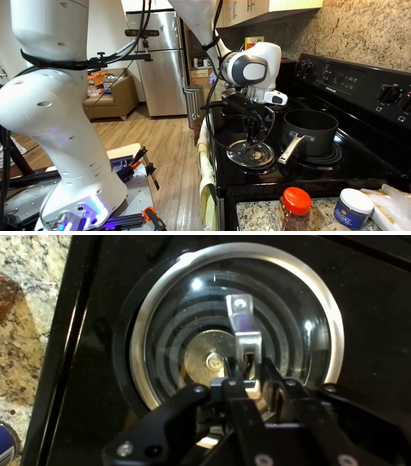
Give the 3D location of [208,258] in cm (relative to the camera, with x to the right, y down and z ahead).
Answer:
(0.1, -7.1, 18.1)

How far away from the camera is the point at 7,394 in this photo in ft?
0.927

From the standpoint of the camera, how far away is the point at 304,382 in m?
0.203

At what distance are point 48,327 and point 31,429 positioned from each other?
11.0 centimetres

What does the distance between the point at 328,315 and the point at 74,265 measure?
0.680 feet

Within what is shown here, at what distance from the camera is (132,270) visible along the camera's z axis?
0.649 ft

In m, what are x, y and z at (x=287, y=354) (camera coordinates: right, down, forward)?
(0.068, 0.003, 0.198)

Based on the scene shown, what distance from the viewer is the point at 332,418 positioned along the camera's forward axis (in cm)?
9.3

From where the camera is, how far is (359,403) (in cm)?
10.9

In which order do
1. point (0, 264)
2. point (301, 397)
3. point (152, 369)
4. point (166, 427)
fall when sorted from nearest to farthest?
point (166, 427) < point (301, 397) < point (152, 369) < point (0, 264)

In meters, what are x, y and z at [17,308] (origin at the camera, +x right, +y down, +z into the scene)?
(-0.210, -0.047, 0.262)

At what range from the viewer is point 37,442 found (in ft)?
0.741

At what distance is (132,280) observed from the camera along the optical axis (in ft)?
0.655

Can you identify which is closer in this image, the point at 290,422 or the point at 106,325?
the point at 290,422

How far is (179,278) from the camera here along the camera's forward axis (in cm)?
18.6

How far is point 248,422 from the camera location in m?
0.090

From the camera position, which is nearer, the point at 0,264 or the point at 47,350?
the point at 47,350

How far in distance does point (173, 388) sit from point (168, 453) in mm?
123

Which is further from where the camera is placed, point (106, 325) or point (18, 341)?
point (18, 341)

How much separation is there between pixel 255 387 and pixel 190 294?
0.090 metres

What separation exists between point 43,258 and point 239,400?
266mm

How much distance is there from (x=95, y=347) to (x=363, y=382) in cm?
24.6

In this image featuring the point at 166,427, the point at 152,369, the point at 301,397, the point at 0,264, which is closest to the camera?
the point at 166,427
